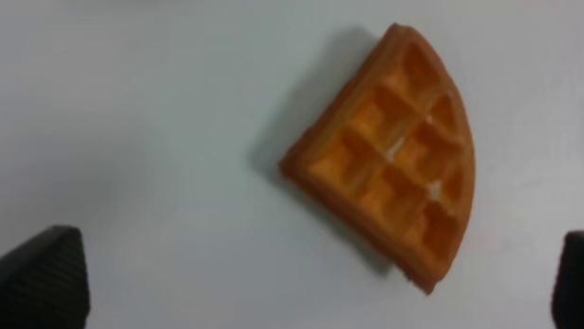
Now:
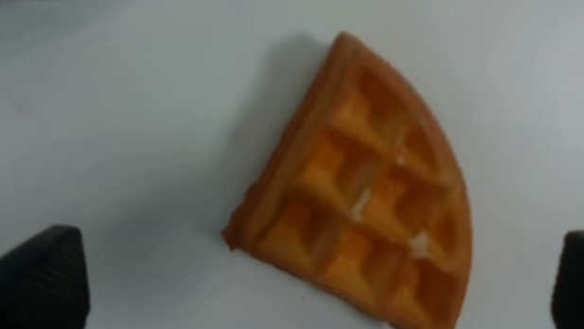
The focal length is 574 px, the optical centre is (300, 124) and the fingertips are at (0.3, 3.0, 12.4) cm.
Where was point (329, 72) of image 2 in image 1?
[383, 49]
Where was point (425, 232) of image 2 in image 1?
[440, 180]
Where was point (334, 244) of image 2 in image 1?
[369, 179]
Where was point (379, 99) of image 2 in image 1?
[417, 75]
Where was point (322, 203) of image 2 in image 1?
[366, 143]
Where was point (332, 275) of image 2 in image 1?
[363, 206]
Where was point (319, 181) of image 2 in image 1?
[363, 130]
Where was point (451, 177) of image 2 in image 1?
[464, 140]
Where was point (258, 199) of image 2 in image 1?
[315, 136]
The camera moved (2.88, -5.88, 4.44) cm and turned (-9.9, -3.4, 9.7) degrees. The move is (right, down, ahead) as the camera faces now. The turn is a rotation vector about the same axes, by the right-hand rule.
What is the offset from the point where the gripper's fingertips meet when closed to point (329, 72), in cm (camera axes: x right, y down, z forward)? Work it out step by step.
Same point in image 1: (383, 49)
Lens distortion: small
Without the rotation = (383, 49) rotated by (9.9, 3.4, -9.7) degrees = (399, -73)
Shift in y = -73 - 72 = -145 px
Pixels from centre = -73 - 124 = -197 px
Depth = (focal length * move down - pixels from centre * move ahead) / shift = (574 * (-5.88) - (-197) * 4.44) / (-145) = (-3375.12 - (-874.68)) / (-145) = -2500.44 / (-145) = 17.2 cm
Right of the camera = (x - centre x) * depth / focal length = (329 - 300) * 17.2 / 574 = 0.9 cm
Down from the camera = (y - centre y) * depth / focal length = (72 - 124) * 17.2 / 574 = -1.6 cm
From the fingertips = (right, down, depth) - fingertips = (0.9, -1.6, 17.2) - (0.3, 3.0, 12.4) = (0.6, -4.6, 4.8) cm
If I closed now, would that point be between the fingertips? no
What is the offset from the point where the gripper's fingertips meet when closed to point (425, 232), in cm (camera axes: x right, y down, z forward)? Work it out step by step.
Same point in image 1: (440, 180)
Lens distortion: small
Without the rotation = (440, 180) rotated by (9.9, 3.4, -9.7) degrees = (476, 53)
Shift in y = 53 - 232 = -179 px
Pixels from centre = 53 - 124 = -71 px
Depth = (focal length * move down - pixels from centre * move ahead) / shift = (574 * (-5.88) - (-71) * 4.44) / (-179) = (-3375.12 - (-315.24)) / (-179) = -3059.88 / (-179) = 17.1 cm
Right of the camera = (x - centre x) * depth / focal length = (425 - 300) * 17.1 / 574 = 3.7 cm
Down from the camera = (y - centre y) * depth / focal length = (232 - 124) * 17.1 / 574 = 3.2 cm
From the fingertips = (right, down, depth) - fingertips = (3.7, 3.2, 17.1) - (0.3, 3.0, 12.4) = (3.4, 0.2, 4.7) cm
If I closed now, would that point be between the fingertips? no
